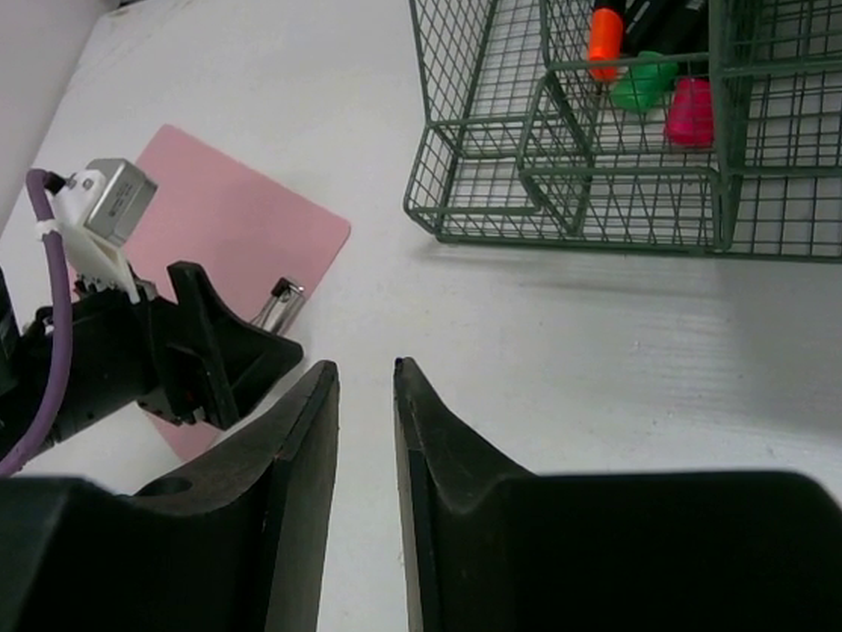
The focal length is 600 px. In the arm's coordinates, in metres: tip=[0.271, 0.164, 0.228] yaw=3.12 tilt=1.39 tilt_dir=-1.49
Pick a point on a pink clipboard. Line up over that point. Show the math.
Pink clipboard: at (225, 215)
Spot straight below the gripper: (577, 493)
Error right in the image ≈ -0.261 m
Error up in the image ≈ 0.255 m
Image right, in the arm's axes = (cos(yaw), sin(yaw)) = (cos(3.12), sin(3.12)) = (-1.000, 0.022)
Image up, in the arm's axes = (-sin(yaw), cos(yaw)) = (-0.022, -1.000)
Move = error right × image right + error up × image up = -0.261 × (-1.000, 0.022) + 0.255 × (-0.022, -1.000) = (0.255, -0.261) m
New position = tip + move = (0.271, 0.164) + (0.255, -0.261) = (0.526, -0.097) m
Distance to move = √(0.255² + (-0.261)²) = 0.365 m
Lined up already (within 0.02 m)? 0.365 ≥ 0.02, so no
